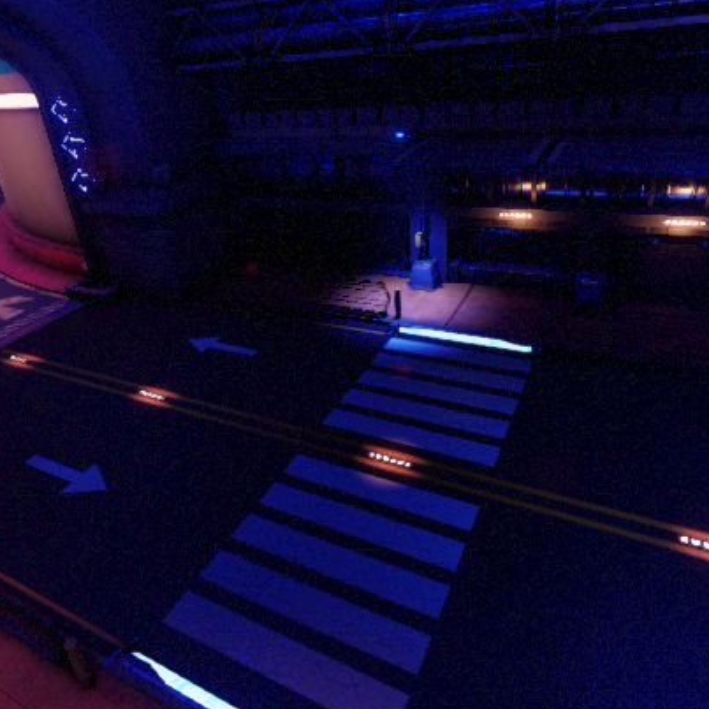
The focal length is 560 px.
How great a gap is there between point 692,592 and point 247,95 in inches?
884

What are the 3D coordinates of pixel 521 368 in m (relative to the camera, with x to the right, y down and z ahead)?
(4.88, 0.34, 17.07)

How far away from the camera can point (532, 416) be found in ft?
49.6

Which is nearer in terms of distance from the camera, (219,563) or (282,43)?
(219,563)

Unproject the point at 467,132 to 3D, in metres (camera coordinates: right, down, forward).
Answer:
(3.83, -7.67, 19.11)

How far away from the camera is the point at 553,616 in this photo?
34.0ft

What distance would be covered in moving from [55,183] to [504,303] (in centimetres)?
2064

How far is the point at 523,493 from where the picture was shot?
42.2 feet

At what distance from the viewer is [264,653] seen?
10015 millimetres

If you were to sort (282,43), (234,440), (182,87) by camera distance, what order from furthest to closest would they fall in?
1. (182,87)
2. (282,43)
3. (234,440)

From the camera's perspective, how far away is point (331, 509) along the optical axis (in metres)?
12.7

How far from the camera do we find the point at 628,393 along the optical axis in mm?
15724

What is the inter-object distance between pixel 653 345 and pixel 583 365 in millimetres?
2236

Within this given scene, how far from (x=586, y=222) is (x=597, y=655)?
13.6 m

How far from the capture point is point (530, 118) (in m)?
18.1

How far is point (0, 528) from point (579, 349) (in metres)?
16.1

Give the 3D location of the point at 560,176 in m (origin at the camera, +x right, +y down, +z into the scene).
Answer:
(6.81, -5.99, 18.87)

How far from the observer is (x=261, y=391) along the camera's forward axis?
1692cm

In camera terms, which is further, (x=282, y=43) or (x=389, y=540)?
(x=282, y=43)

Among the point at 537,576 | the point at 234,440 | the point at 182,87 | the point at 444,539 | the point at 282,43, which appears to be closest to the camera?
the point at 537,576

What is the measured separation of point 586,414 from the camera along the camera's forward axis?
15.1 meters

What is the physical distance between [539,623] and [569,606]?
68 centimetres
